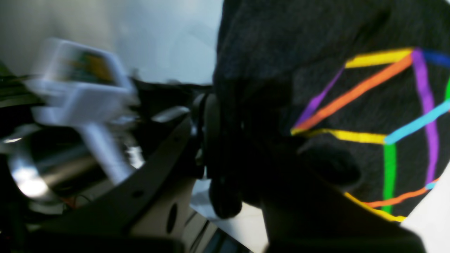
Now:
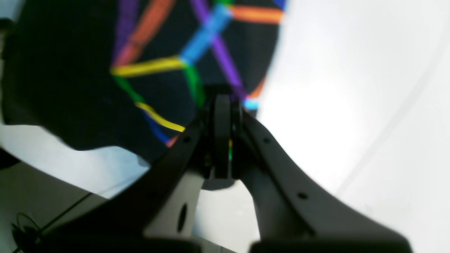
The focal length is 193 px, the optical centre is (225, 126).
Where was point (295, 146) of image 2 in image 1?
[445, 224]
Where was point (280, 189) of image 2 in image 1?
on the gripper
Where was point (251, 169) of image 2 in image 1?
on the gripper
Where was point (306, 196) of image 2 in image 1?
on the gripper
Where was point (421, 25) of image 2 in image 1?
out of view
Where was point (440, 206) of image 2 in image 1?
out of view
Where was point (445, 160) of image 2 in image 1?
out of view
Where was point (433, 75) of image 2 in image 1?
out of view
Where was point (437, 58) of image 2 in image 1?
out of view
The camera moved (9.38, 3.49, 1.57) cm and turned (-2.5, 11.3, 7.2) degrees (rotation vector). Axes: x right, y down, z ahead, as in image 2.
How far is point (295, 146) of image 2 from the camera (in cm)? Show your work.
Same point in image 1: (445, 224)
Lens distortion: too large to triangulate
Depth by eye ≈ 17.9 cm
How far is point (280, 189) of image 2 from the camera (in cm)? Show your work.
Same point in image 1: it moves with the camera, so can't triangulate
Depth by eye ≈ 6.0 cm
